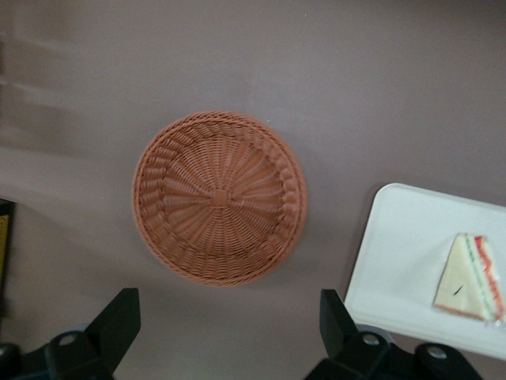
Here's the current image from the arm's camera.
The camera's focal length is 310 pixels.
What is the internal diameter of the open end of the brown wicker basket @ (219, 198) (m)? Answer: 0.274
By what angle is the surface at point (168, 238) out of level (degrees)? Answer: 55
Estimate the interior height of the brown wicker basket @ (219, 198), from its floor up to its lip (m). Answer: 0.047
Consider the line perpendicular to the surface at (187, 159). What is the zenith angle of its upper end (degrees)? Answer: 1
